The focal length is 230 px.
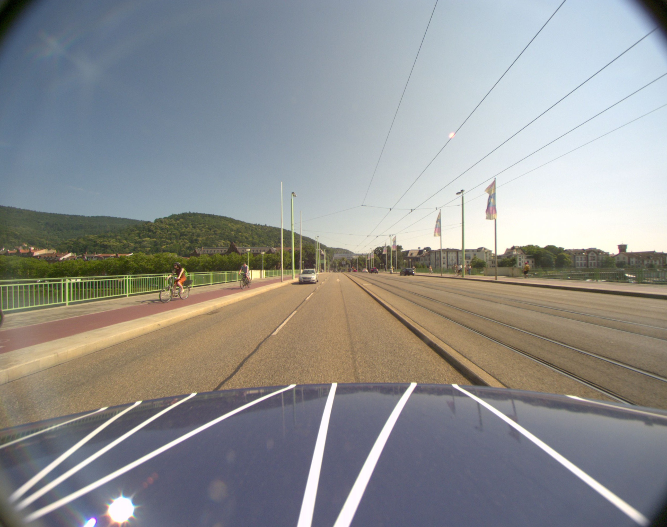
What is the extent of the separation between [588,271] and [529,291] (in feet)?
27.9

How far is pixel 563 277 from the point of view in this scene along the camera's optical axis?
68.0ft

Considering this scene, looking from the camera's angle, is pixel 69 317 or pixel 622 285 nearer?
pixel 69 317

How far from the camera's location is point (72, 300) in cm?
886

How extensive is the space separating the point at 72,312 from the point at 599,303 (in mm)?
20661

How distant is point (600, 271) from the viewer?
702 inches

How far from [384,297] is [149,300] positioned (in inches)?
441

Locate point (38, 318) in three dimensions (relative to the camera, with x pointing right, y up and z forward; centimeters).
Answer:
(-903, -161, 715)

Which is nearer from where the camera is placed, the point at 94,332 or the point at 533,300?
the point at 94,332

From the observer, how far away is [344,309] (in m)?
9.00

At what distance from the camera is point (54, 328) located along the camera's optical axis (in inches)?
239

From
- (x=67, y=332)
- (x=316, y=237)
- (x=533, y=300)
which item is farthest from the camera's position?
(x=316, y=237)

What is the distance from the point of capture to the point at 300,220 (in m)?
35.1

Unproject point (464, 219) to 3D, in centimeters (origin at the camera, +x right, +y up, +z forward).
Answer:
(1586, 572, 2868)

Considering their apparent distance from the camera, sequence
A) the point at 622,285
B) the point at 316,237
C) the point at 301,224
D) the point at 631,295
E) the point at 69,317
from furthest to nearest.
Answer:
the point at 316,237 > the point at 301,224 > the point at 622,285 > the point at 631,295 > the point at 69,317

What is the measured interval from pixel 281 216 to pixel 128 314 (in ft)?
54.4

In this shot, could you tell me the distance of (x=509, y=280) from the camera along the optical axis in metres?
22.1

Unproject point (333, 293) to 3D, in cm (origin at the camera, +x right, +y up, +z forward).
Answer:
(-6, -169, 1425)

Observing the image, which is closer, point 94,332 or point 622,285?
point 94,332

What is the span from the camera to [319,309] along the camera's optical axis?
9.32 m

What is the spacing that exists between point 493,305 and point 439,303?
1926 millimetres

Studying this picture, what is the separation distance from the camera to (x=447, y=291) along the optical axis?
14.1 metres

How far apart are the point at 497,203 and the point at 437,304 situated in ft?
62.8
